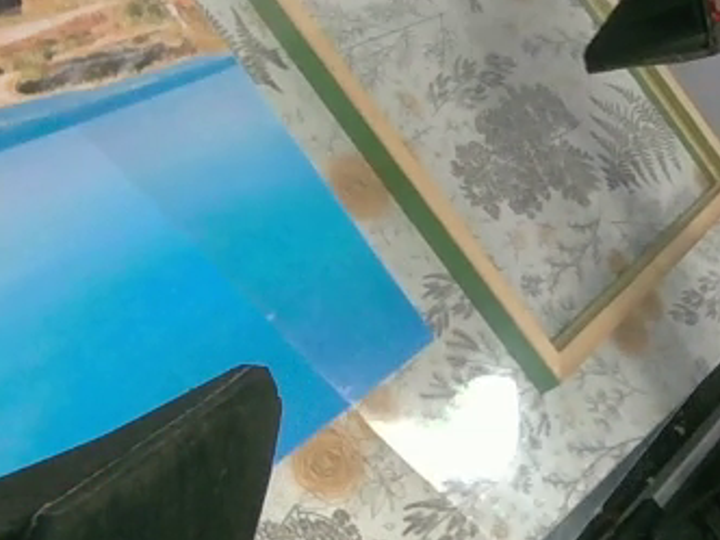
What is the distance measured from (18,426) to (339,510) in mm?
153

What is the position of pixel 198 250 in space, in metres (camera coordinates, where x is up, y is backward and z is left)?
(0.010, -0.504, 0.079)

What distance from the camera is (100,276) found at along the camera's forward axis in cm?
47.4

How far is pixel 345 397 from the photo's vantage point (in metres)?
0.507

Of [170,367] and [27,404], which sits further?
[170,367]

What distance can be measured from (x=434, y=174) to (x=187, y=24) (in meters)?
0.173

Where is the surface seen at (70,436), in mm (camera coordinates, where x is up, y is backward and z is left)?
(-72, -436, 120)

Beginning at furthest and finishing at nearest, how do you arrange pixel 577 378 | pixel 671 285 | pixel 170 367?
pixel 671 285
pixel 577 378
pixel 170 367

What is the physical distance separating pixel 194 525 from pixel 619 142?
66.9cm

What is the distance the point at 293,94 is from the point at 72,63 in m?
0.126

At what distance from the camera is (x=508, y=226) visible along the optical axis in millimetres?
631

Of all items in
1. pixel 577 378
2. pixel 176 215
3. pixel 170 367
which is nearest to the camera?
pixel 170 367

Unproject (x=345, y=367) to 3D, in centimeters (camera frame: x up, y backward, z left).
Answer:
(-5.2, -51.5, 0.5)

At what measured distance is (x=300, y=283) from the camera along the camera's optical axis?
1.719 feet

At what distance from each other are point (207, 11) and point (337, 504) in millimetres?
297

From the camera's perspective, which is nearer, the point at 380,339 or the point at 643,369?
the point at 380,339

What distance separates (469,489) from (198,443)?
0.427 m

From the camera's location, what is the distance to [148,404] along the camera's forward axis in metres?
0.458

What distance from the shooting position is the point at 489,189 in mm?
636

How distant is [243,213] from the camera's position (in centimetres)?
52.6

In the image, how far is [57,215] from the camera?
476 mm

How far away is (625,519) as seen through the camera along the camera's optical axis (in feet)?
1.869

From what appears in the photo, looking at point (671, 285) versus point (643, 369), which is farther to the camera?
point (671, 285)
